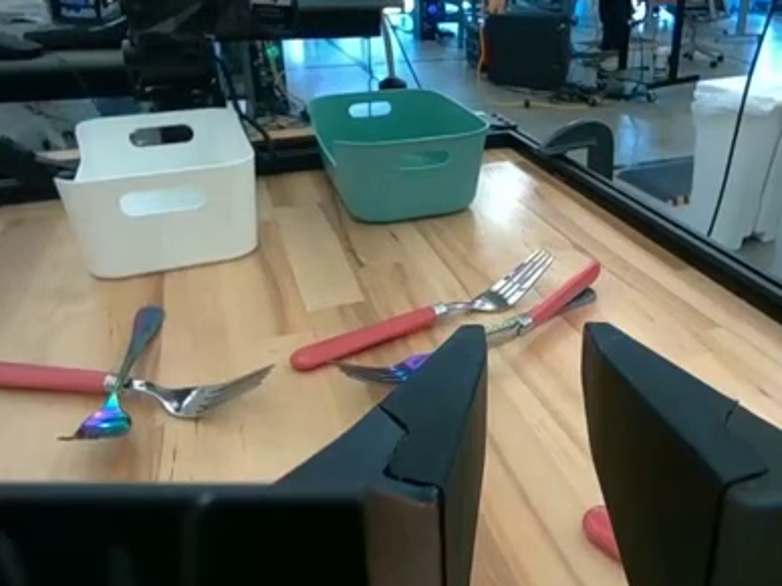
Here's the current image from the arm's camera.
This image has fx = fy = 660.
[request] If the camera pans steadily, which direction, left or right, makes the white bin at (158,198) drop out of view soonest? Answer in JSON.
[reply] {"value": "right"}
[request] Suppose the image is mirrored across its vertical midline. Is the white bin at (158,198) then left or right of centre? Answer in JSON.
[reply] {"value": "right"}
